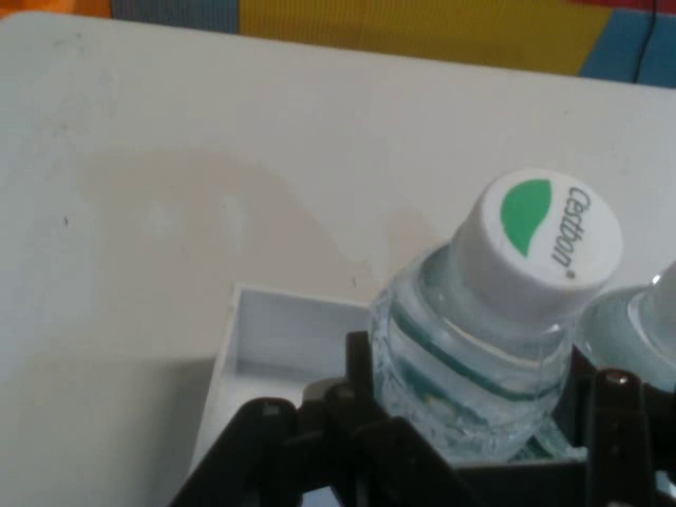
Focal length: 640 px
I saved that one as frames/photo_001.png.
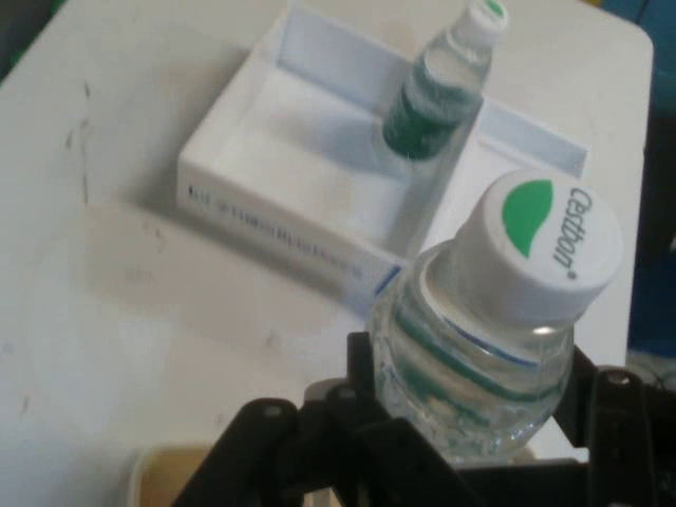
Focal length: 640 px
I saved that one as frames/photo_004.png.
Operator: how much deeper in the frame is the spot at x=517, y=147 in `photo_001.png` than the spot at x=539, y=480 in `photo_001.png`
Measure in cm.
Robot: 37.3 centimeters
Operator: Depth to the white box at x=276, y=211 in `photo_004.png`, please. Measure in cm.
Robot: 47.9 centimeters
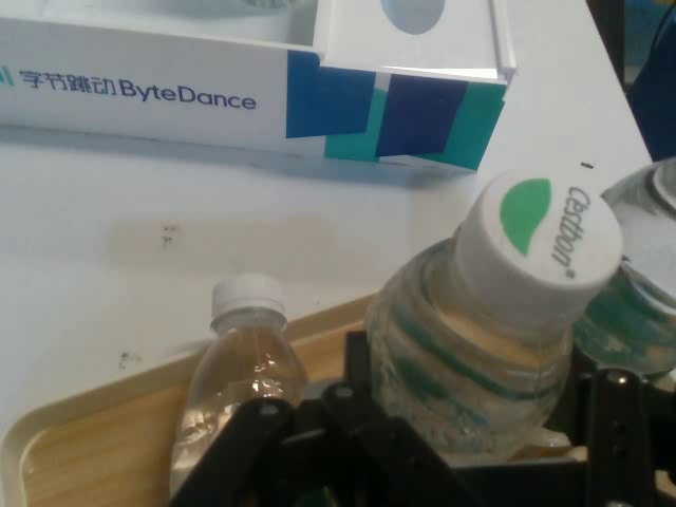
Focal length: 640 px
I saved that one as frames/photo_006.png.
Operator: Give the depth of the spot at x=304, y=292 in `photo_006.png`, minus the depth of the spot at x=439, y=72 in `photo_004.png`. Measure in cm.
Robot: -14.3 centimeters
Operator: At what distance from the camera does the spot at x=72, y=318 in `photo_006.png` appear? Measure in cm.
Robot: 32.8 centimeters
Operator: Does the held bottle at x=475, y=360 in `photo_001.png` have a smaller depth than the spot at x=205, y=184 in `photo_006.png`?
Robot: Yes
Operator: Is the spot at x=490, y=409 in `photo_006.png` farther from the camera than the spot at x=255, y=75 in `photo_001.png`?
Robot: No
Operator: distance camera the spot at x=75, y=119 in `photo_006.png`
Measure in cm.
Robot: 38.3 centimeters
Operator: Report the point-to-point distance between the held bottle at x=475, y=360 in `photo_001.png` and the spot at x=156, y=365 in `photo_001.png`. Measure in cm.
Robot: 24.2 centimeters
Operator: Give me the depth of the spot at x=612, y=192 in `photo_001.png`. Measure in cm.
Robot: 47.5 centimeters
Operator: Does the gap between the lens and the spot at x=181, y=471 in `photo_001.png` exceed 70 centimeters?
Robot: No
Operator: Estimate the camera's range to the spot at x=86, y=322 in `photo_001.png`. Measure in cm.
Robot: 35.8 centimeters
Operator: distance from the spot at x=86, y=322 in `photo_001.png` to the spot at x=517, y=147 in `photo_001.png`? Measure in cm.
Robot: 32.6 centimeters
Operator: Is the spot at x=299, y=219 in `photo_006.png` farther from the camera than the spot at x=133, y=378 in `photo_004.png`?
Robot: No
